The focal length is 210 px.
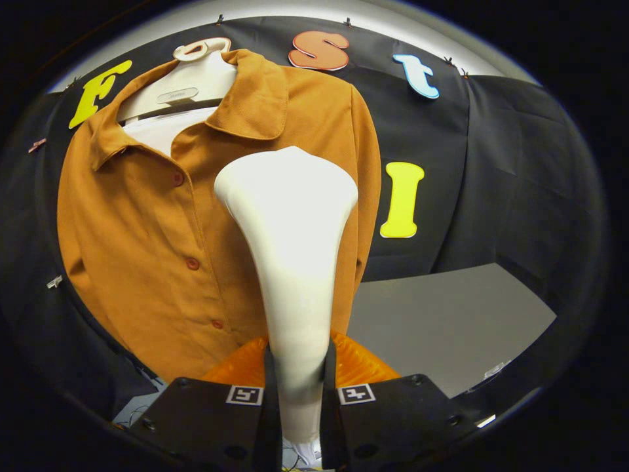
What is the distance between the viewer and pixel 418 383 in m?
0.060

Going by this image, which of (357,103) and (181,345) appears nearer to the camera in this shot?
(357,103)

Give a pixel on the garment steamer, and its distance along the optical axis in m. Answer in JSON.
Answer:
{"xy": [291, 262], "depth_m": 0.102}

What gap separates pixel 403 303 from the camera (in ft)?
1.182

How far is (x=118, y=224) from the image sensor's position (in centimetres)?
16.4

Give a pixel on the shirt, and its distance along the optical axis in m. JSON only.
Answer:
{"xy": [152, 242], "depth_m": 0.181}

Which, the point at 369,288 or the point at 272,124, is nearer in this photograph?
the point at 272,124

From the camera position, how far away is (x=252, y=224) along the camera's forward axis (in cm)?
10.7

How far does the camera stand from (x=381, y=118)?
1.915 ft

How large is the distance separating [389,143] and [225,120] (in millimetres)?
631

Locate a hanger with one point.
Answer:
[185,82]

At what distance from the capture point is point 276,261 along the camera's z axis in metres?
0.102

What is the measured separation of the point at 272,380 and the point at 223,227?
0.161 m

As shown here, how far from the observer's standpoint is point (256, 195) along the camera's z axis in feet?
0.354

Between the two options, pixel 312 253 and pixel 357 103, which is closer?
pixel 312 253

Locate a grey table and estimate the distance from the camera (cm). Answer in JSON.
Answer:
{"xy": [454, 321], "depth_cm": 29.8}

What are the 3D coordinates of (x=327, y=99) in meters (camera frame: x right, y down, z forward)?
(0.017, -0.168, 0.185)

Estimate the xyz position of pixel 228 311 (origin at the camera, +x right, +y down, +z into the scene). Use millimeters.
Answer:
(-101, 102, 225)

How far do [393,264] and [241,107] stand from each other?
2.839 ft

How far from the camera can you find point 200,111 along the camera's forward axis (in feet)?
0.501

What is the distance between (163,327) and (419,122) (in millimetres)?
939
